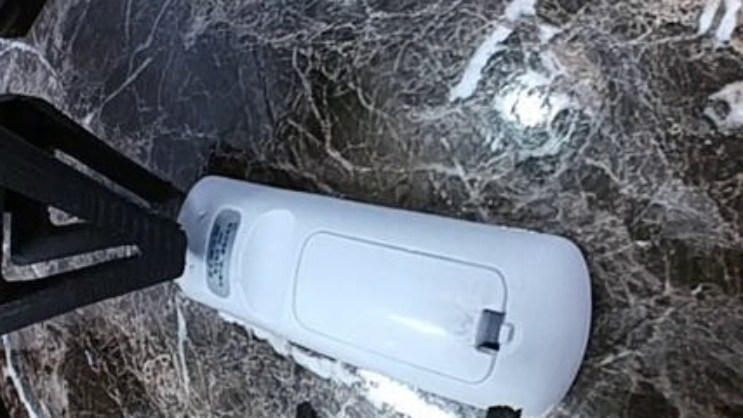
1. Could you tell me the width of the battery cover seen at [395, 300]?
2.7 centimeters
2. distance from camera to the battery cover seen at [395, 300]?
14.2 centimeters
